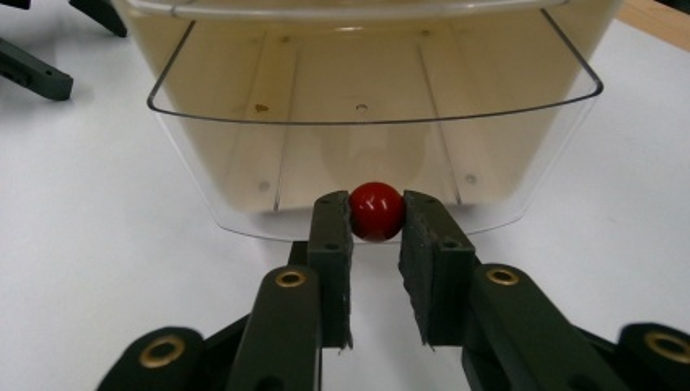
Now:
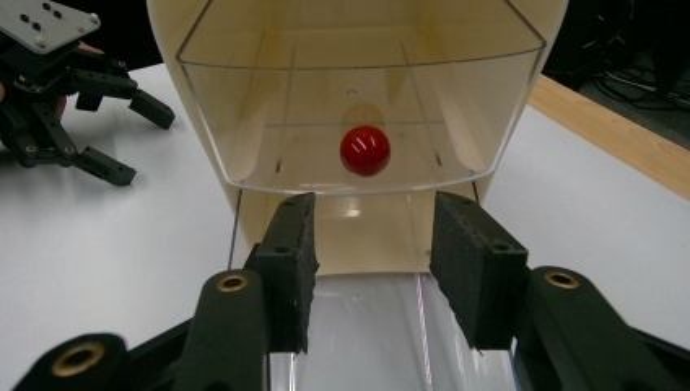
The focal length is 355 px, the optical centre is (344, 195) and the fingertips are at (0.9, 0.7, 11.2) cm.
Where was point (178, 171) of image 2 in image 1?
[131, 85]
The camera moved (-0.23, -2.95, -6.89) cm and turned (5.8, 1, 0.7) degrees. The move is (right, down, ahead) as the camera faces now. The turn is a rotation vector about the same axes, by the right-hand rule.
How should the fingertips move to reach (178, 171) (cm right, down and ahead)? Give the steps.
Match in image 1: (131, 85)
Lens distortion: small
With the camera's turn undone = (131, 85) rotated by (-5.8, -1, -0.7) degrees = (127, 125)
Parallax in x = 127 - 178 = -51 px
Pixels from centre = 127 - 344 = -217 px
Depth = (focal length * move right - pixels from centre * move ahead) / parallax = (355 * (-0.23) - (-217) * (-6.89)) / (-51) = (-81.65 - 1495.13) / (-51) = -1576.78 / (-51) = 30.9 cm
Right of the camera = (x - centre x) * depth / focal length = (178 - 344) * 30.9 / 355 = -14.4 cm
Down from the camera = (y - centre y) * depth / focal length = (171 - 195) * 30.9 / 355 = -2.1 cm
Offset = (right, down, depth) - fingertips = (-14.4, -2.1, 30.9) - (0.9, 0.7, 11.2) = (-15.3, -2.8, 19.7) cm
If I closed now, would that point be between the fingertips? no
